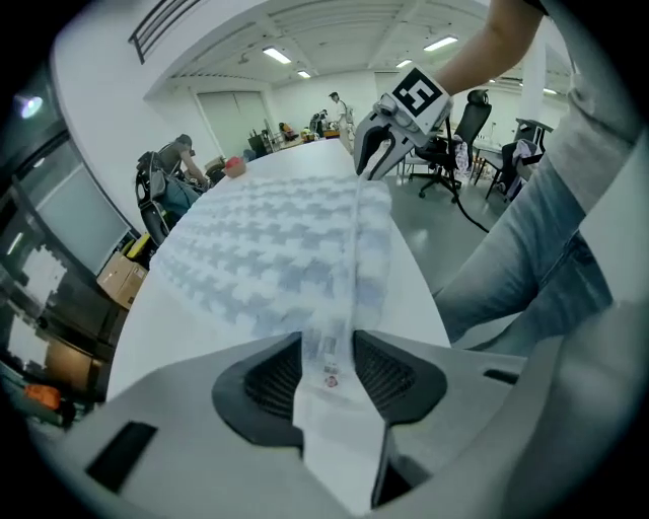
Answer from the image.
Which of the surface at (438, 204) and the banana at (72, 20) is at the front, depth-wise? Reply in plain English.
No banana in view, so I can't say.

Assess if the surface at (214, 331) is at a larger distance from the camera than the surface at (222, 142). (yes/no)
no

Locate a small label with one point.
(328, 364)

